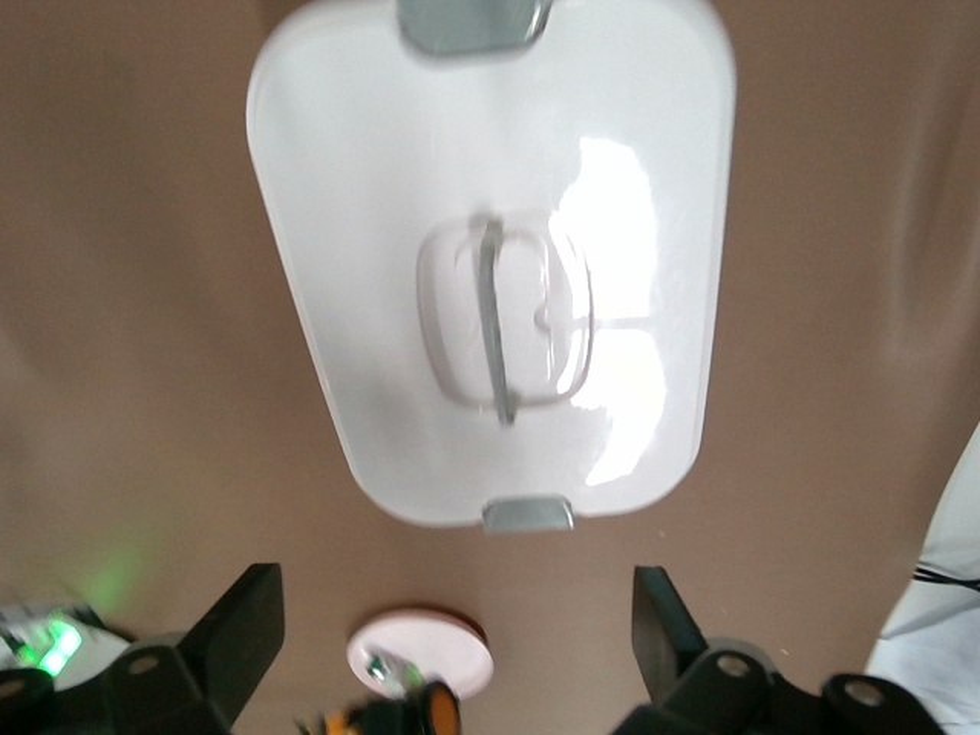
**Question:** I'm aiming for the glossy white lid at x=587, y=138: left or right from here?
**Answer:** Right

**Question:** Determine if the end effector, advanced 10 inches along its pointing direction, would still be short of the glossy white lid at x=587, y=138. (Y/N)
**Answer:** N

